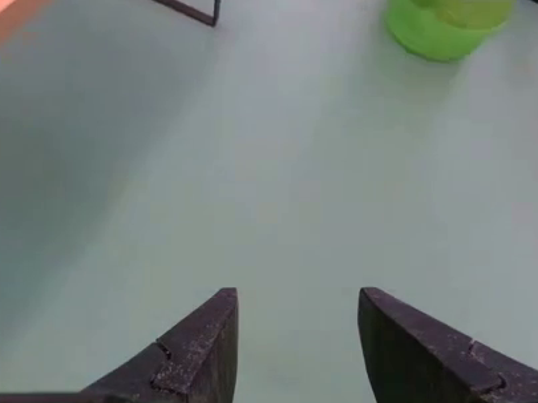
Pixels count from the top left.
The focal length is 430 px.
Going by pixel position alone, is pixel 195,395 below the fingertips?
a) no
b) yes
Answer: b)
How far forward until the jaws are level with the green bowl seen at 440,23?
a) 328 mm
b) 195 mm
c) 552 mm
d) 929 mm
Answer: a)
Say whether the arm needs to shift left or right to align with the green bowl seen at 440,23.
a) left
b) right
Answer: b)
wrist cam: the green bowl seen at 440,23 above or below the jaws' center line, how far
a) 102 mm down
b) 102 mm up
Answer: b)
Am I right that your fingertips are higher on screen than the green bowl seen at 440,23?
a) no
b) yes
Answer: a)
